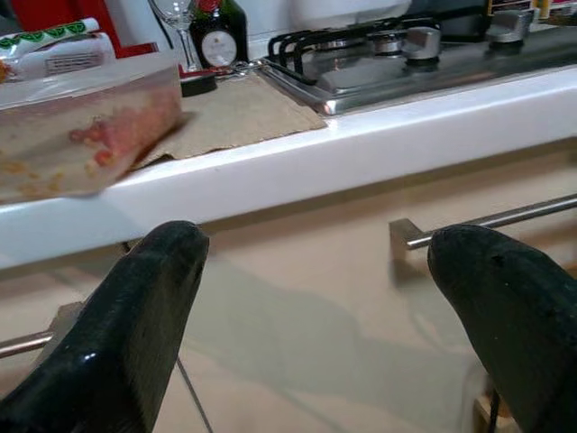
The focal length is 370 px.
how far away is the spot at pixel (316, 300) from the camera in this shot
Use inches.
approx. 11.5 in
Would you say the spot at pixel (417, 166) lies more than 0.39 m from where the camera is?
no
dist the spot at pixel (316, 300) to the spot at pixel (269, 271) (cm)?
approx. 5.2 cm
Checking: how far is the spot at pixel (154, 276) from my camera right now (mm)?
approx. 69 mm
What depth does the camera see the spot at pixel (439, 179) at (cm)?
approx. 25.9 cm
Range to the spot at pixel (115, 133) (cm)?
approx. 20.6 cm
